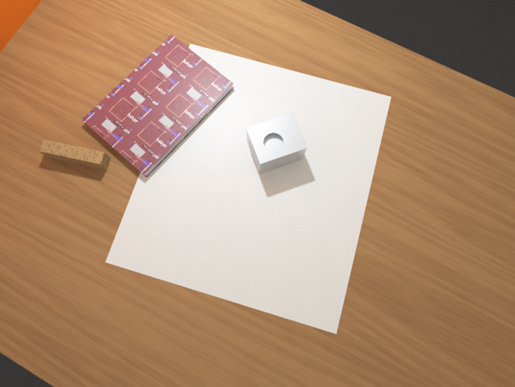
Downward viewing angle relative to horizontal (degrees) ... 76°
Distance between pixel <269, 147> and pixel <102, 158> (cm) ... 26.4cm
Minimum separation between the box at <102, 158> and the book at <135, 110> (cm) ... 1.5cm
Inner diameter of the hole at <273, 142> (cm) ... 3.1cm
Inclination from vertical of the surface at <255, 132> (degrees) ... 90°
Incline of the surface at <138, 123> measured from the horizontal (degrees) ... 0°
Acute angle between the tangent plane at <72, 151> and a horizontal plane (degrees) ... 0°
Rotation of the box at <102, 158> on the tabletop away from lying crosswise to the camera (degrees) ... 12°
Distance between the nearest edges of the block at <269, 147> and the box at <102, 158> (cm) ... 22.7cm
